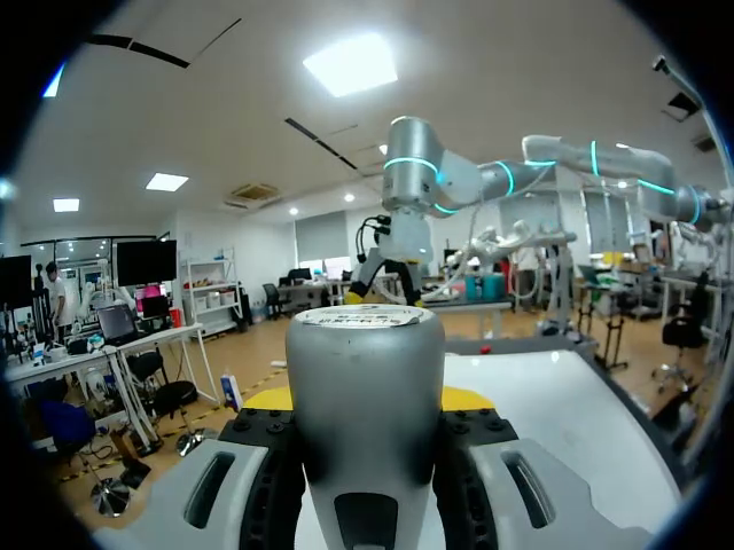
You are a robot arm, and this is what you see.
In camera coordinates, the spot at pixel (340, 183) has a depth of 4.11 meters.
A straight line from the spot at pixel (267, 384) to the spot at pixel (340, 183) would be 3.48 meters long.
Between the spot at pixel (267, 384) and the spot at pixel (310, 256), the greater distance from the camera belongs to the spot at pixel (310, 256).
